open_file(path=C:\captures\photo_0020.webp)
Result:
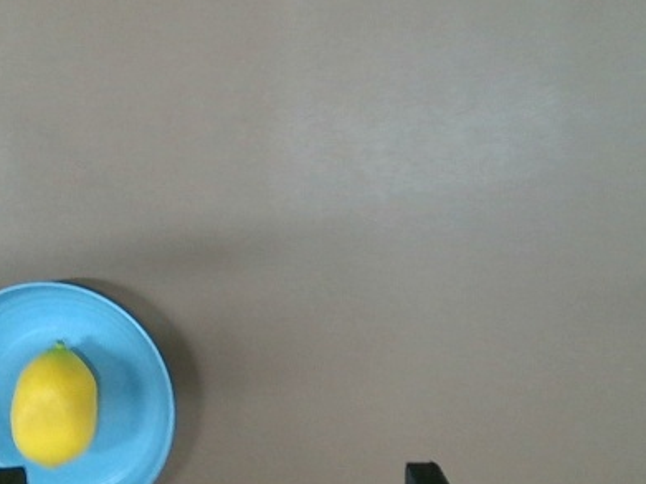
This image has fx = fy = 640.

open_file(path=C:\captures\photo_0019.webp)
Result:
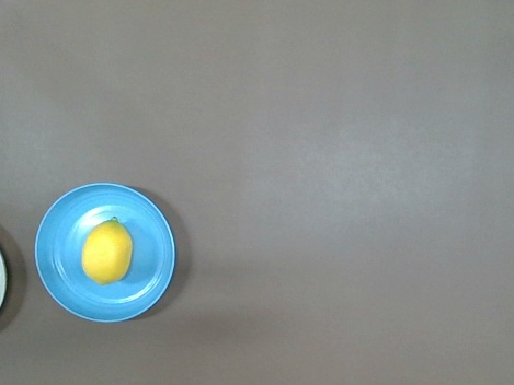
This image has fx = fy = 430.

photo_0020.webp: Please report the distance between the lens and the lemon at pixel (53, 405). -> 18.2 inches.
